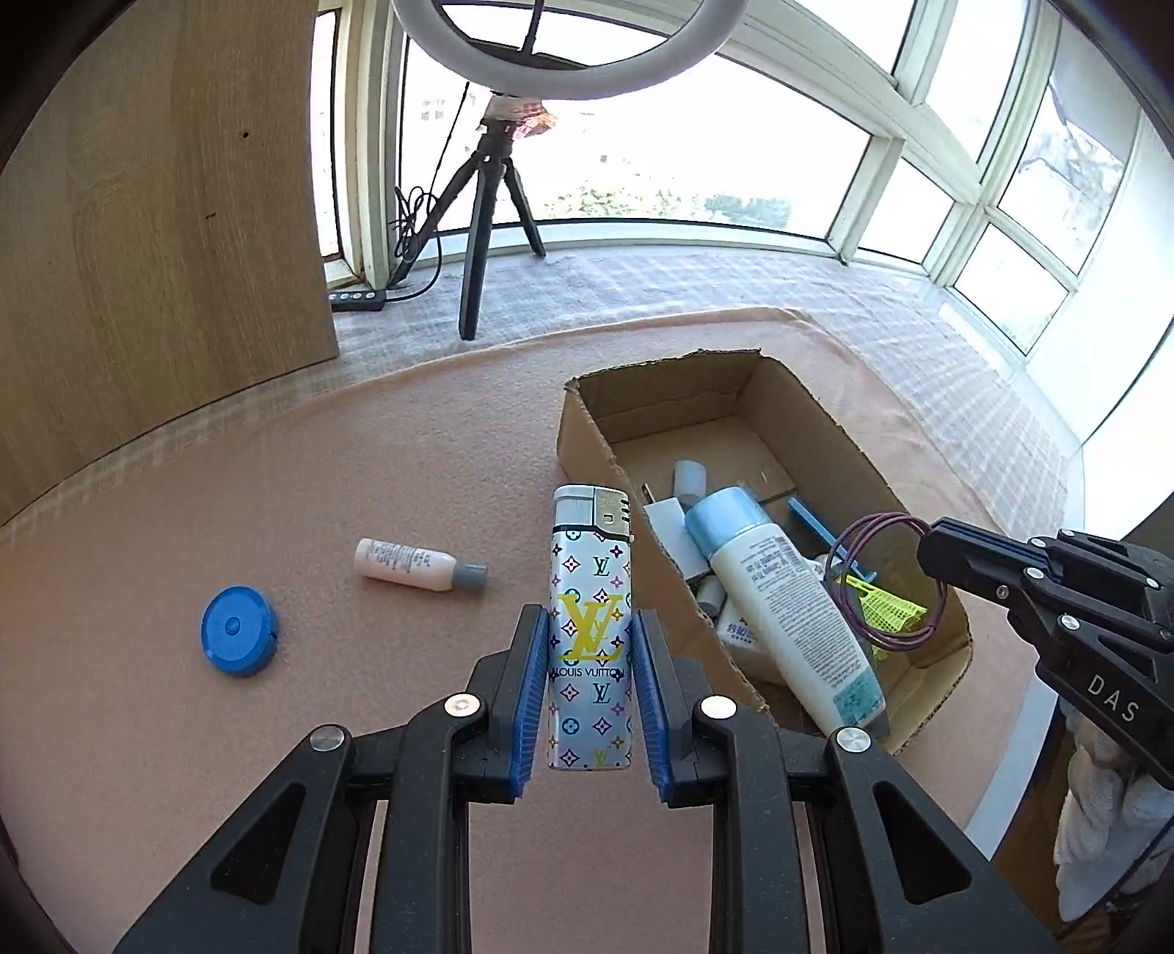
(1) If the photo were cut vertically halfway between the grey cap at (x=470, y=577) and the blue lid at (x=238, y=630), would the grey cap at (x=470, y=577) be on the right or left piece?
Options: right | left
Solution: right
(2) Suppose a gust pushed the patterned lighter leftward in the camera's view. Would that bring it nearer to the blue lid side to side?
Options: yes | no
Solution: yes
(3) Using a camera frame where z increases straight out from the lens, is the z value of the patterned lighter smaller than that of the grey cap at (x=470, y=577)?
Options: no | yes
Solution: yes
